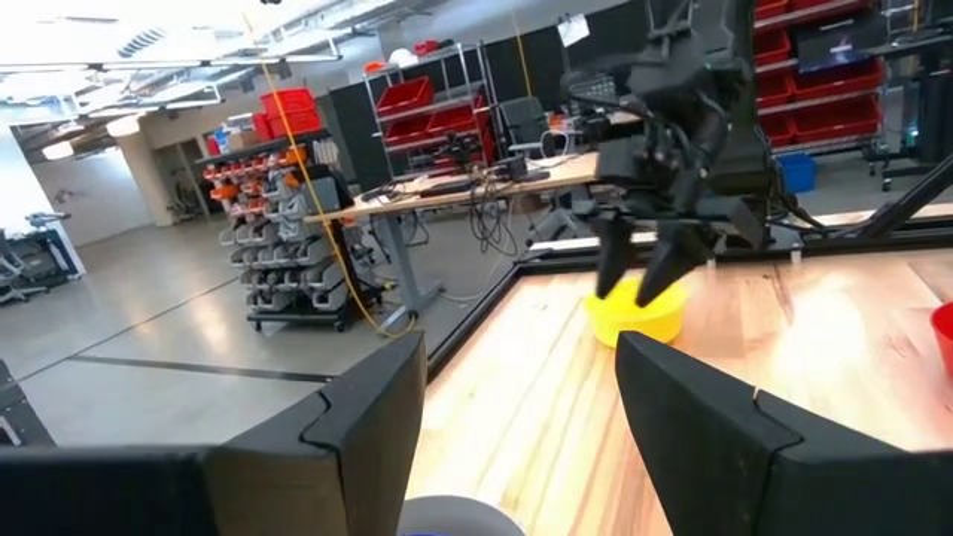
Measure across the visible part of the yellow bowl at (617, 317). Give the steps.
Physical span ≈ 10.3 cm
Edge pixels: (589, 315), (683, 307)
Span in the image = √((683 - 589)² + (315 - 307)²) = 94 px
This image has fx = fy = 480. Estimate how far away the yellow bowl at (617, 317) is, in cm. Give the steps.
Distance = focal length × physical span / span in the image = 480 × 10.3 / 94 = 52.6 cm
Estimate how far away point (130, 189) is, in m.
5.84
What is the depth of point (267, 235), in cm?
314.6
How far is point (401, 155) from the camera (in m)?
5.22
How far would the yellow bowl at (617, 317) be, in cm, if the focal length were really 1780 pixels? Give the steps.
Distance = focal length × physical span / span in the image = 1780 × 10.3 / 94 = 195.0 cm
